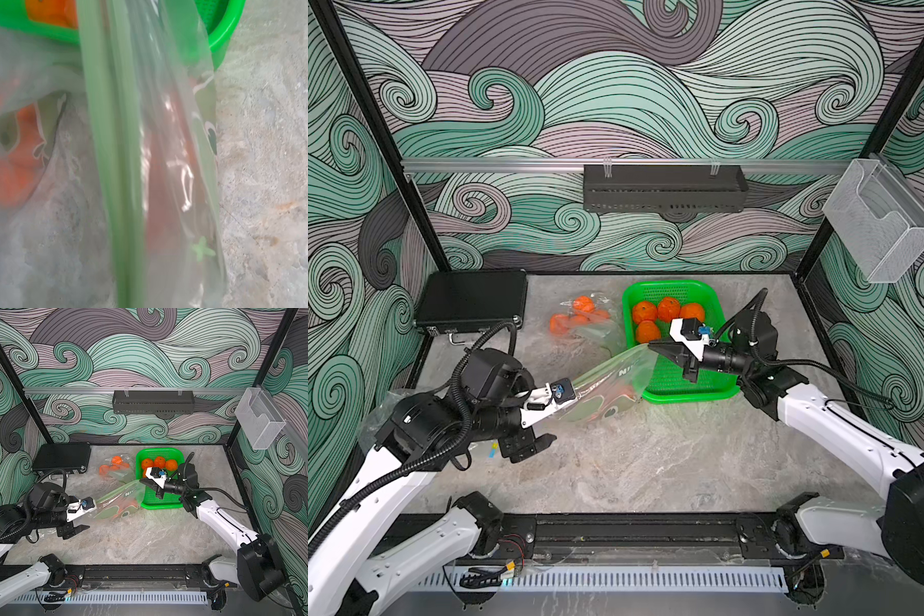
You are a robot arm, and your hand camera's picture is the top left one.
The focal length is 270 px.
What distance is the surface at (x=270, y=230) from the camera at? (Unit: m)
Roughly 0.31 m.
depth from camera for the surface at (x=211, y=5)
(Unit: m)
That's 0.41 m.
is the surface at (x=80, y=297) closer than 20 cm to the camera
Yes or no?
No
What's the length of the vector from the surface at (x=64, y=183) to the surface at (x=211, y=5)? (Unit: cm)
About 32 cm, straight-line.
